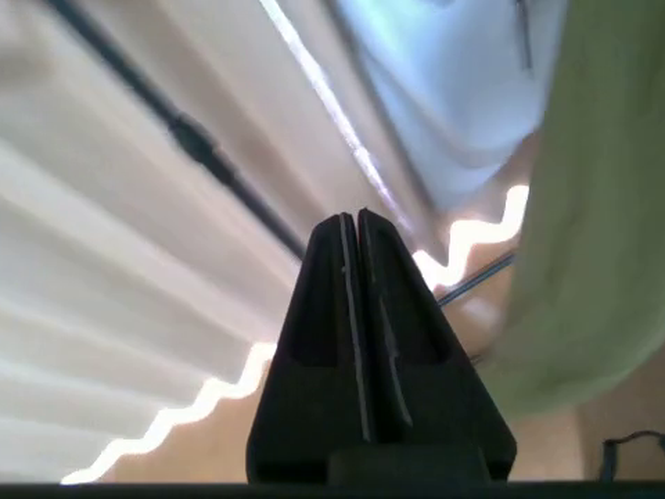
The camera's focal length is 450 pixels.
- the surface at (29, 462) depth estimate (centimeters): 124.4
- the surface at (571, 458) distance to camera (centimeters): 91.8
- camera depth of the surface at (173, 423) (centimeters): 136.2
